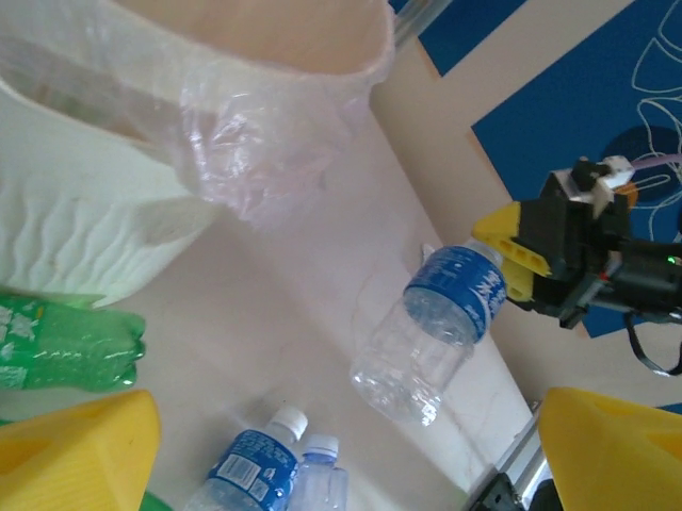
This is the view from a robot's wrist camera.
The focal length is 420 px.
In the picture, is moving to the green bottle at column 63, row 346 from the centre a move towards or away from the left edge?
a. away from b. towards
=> b.
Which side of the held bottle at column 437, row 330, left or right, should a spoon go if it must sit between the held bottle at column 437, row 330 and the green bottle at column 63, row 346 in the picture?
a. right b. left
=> b.
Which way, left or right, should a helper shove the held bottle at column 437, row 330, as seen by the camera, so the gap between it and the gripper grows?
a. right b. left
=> a.
